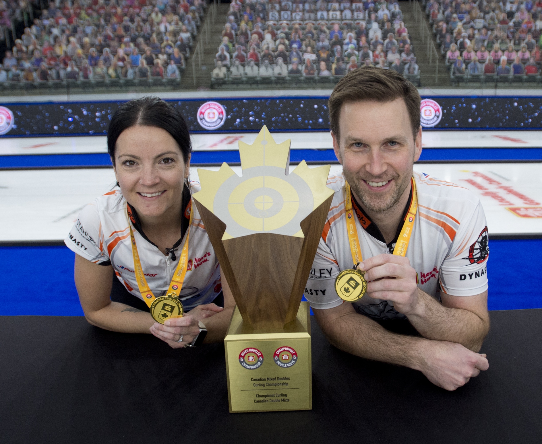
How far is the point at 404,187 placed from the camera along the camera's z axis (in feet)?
5.16

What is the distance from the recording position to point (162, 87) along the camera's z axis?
472 inches

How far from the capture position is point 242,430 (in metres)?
1.10

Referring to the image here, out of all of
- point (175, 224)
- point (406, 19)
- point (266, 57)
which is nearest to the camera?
point (175, 224)

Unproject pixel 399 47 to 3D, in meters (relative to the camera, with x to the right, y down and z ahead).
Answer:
(3.79, -5.12, 13.18)

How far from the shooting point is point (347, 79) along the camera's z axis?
5.15 feet

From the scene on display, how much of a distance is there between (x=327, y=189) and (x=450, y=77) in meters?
11.9

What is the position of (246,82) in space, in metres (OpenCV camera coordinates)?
(-0.65, -3.68, 11.87)

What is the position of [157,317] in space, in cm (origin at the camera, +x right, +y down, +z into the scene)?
(-32, 27, 127)

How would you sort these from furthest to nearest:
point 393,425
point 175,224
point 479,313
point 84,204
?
point 84,204 > point 175,224 > point 479,313 > point 393,425

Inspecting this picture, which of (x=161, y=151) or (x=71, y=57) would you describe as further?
(x=71, y=57)

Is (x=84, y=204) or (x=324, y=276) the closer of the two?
(x=324, y=276)

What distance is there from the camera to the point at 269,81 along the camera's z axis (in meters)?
11.8

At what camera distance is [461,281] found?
158cm

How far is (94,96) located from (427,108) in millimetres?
8447

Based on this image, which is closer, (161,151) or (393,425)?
(393,425)

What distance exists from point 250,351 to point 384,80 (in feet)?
3.22

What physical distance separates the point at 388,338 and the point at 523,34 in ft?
48.8

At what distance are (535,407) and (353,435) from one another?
0.49 metres

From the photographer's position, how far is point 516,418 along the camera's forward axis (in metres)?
1.10

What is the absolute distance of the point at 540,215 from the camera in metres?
4.39

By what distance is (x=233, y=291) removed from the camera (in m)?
1.16

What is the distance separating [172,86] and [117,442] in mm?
11863
